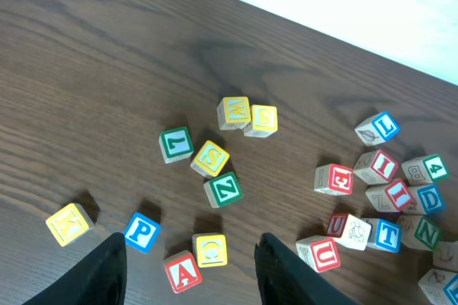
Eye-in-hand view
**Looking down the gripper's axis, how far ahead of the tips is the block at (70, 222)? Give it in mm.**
Roughly 137 millimeters

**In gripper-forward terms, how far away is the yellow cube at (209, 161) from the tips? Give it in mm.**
Roughly 193 millimeters

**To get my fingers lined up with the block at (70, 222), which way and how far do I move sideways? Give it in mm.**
Left: 114 millimeters

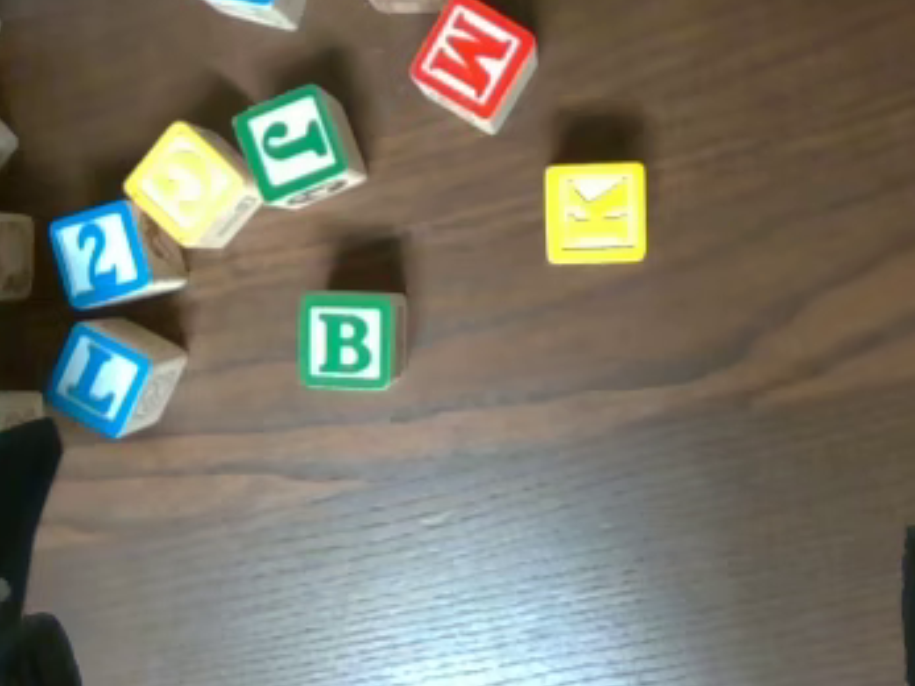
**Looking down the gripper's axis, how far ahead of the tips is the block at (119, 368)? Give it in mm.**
Roughly 185 millimeters

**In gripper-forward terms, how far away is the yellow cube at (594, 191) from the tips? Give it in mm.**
Roughly 189 millimeters

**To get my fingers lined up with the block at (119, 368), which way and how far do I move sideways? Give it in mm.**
Left: 117 millimeters

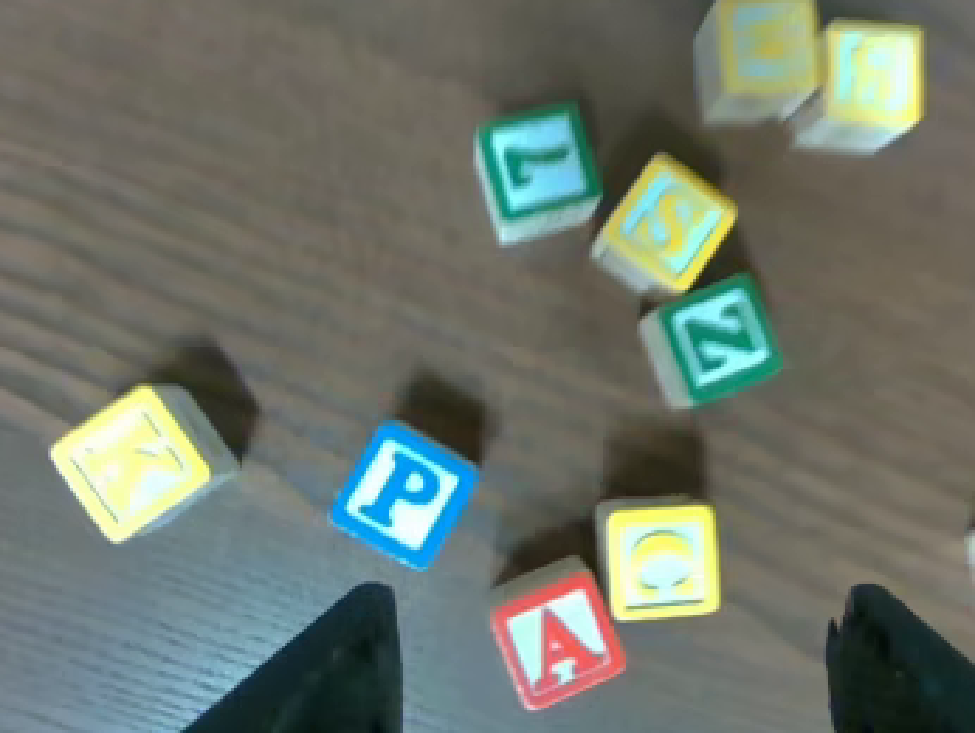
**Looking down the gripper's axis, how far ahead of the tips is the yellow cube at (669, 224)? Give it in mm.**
Roughly 177 millimeters

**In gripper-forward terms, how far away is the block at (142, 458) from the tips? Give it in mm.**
Roughly 124 millimeters

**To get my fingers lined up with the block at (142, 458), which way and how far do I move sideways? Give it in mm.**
Left: 121 millimeters

